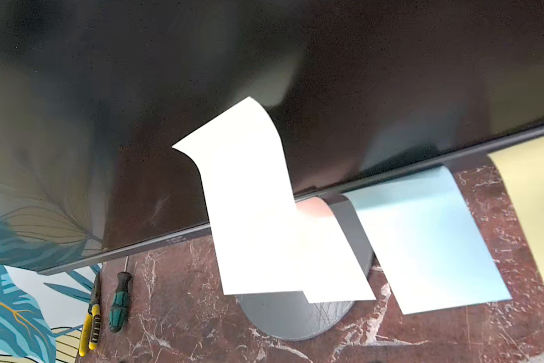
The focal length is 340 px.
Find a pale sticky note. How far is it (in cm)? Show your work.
Position in the image: (416, 218)
Edges: (396, 180), (456, 305)
Apparent size = sqrt((456 - 396)^2 + (305 - 180)^2) = 139 px
Physical size: about 6.7 cm
Distance = focal length * physical size / apparent size = 340 * 6.7 / 139 = 16.4 cm
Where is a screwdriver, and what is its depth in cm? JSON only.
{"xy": [122, 294], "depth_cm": 62.7}
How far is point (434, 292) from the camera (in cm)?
17.6
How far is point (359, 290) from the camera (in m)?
0.21
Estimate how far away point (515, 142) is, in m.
0.14
